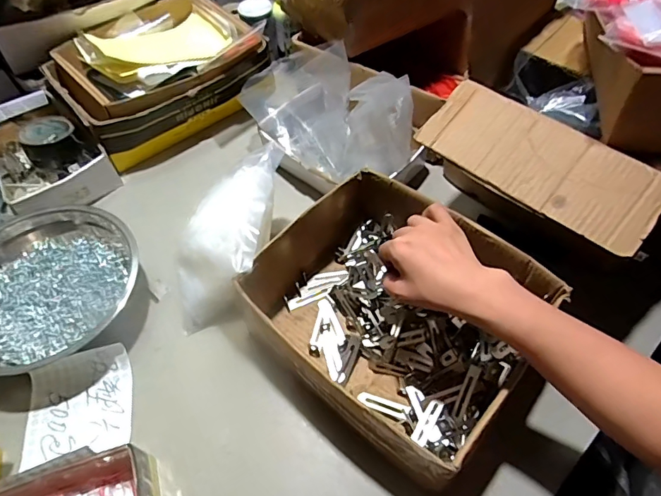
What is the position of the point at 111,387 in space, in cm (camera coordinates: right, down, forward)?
(-27.9, 17.8, 58.2)

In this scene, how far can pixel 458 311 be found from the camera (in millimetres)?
416

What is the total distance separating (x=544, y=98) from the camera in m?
0.599

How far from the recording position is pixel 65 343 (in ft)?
1.942

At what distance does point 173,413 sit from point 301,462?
17.3 cm

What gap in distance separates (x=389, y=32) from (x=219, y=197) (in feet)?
1.281

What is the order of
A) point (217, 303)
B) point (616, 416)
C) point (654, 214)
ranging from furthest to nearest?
point (217, 303)
point (654, 214)
point (616, 416)

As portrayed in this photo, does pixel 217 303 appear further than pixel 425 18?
No

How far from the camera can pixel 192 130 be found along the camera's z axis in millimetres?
840

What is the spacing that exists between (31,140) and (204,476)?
2.155ft

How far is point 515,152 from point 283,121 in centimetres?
39.1

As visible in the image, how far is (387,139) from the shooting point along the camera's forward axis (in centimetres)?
69.3

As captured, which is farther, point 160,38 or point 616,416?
point 160,38

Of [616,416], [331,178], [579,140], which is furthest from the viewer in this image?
[331,178]

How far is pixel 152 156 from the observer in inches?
32.69

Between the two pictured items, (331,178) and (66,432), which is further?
(331,178)

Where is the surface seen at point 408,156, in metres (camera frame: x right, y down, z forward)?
(0.123, -0.144, 0.719)

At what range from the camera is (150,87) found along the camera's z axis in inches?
30.90

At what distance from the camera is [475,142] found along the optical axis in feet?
1.897

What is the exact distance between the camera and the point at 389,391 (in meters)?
0.547

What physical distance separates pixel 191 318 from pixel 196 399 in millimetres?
110

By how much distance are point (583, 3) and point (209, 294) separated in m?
0.579

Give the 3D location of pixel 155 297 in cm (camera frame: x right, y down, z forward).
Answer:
(-25.2, 7.2, 66.0)
